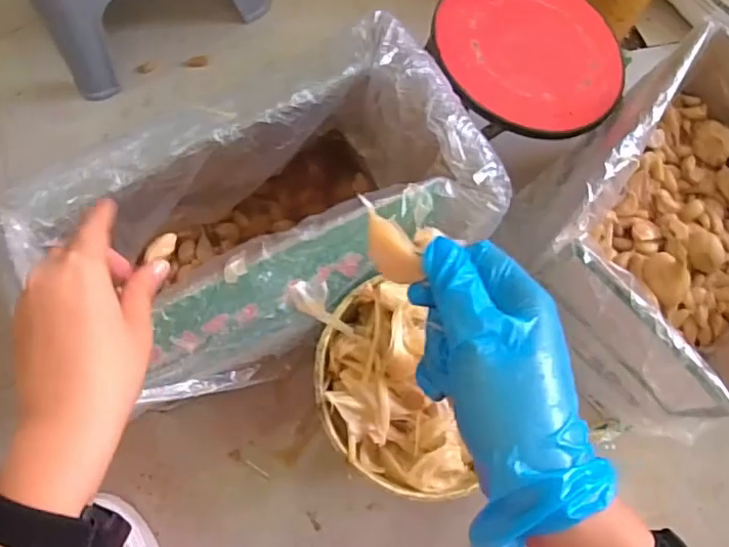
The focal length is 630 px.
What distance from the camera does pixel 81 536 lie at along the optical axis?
0.806ft

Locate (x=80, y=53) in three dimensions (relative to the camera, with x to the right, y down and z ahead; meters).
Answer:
(-0.369, -0.312, 0.754)

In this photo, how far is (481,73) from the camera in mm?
650

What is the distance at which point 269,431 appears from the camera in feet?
2.523

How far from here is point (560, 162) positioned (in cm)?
65.8

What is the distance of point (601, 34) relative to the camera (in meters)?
0.668

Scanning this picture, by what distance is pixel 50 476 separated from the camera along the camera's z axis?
9.79 inches

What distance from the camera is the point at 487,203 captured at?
1.792 ft

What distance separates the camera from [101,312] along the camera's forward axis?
0.935ft

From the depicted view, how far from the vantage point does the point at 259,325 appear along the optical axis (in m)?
0.566

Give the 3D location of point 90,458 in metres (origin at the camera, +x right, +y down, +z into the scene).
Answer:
(-0.125, 0.083, 0.259)

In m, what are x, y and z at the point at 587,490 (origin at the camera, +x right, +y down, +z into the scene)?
(0.090, 0.081, 0.226)

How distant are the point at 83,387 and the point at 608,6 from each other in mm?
871
